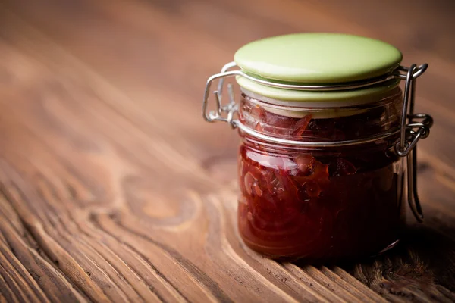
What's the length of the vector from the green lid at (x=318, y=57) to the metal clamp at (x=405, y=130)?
About 4.5 cm.
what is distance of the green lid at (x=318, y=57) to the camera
About 32.7 cm.
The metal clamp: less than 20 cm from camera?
No.
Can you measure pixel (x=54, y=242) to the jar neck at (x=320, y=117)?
About 12.7 cm.
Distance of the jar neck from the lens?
About 32.7 cm.
